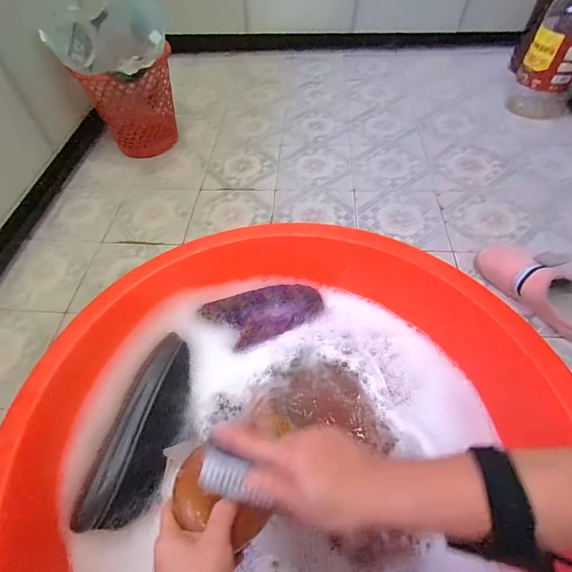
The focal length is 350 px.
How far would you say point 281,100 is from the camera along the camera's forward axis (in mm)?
1276

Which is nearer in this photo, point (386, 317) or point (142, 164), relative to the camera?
point (386, 317)

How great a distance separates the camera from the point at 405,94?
120.7 centimetres

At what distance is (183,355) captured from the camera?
1.707 feet

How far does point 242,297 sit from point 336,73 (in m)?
1.123

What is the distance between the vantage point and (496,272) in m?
0.704

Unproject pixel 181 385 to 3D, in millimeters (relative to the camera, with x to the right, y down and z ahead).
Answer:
(-156, 147, 500)

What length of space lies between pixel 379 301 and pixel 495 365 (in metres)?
0.196

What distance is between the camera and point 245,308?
601mm

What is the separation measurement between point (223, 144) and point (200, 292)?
2.227 ft

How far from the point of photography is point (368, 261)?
0.597 metres

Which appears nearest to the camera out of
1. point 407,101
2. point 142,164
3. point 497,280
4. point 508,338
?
point 508,338

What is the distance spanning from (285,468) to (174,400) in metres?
0.257

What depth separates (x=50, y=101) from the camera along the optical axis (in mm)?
889

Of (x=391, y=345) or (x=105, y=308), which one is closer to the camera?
(x=105, y=308)

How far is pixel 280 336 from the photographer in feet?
1.894

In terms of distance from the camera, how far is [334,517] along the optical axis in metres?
0.261

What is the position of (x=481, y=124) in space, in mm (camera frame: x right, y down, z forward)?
(645, -533, 1203)

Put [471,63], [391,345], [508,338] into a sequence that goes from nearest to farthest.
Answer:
[508,338] → [391,345] → [471,63]

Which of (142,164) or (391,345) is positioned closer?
(391,345)

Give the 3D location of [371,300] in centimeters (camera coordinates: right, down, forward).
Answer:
(15.0, 2.6, 62.4)

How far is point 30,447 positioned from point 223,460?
26.4 centimetres

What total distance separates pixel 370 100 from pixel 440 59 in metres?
0.387
